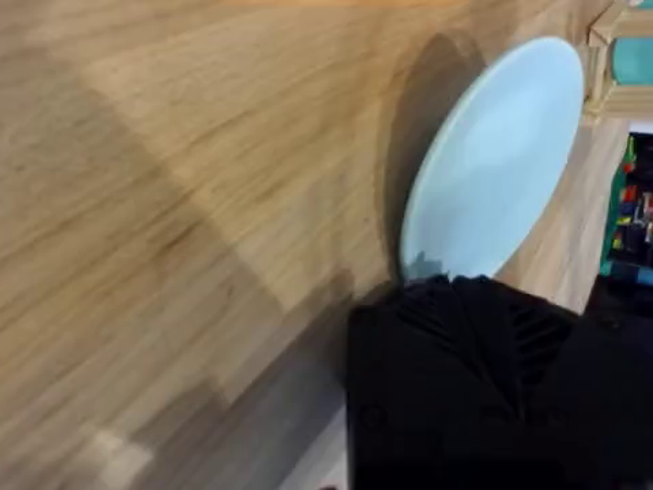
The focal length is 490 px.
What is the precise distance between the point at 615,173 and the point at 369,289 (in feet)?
2.53

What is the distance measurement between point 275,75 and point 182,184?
0.04 m

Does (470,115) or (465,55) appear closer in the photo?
(470,115)

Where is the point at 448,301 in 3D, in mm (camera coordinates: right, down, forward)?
(42, 19, 170)

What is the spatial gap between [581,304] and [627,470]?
0.69m

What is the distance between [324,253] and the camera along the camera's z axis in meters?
0.15

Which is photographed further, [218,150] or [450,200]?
[450,200]

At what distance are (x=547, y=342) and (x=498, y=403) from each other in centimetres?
3.4

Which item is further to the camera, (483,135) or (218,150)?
(483,135)

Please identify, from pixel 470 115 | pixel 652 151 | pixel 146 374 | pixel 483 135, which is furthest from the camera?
pixel 652 151

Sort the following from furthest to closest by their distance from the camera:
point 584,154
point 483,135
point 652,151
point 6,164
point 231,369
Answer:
point 652,151
point 584,154
point 483,135
point 231,369
point 6,164

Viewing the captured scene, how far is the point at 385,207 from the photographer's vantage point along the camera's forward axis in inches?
6.89

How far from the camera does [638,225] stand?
2.767ft

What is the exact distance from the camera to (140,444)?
4.14 inches

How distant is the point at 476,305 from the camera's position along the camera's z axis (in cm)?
16.9

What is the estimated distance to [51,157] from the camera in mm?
80

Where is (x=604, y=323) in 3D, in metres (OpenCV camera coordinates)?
(0.091, 0.026, 0.160)

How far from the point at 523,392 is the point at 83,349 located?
10.9cm

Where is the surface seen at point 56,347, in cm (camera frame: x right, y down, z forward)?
(-4.7, 1.8, 8.7)

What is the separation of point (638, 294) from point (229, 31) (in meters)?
2.55

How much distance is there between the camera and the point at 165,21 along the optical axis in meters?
0.09

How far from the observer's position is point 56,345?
86 millimetres

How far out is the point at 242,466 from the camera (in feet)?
0.44
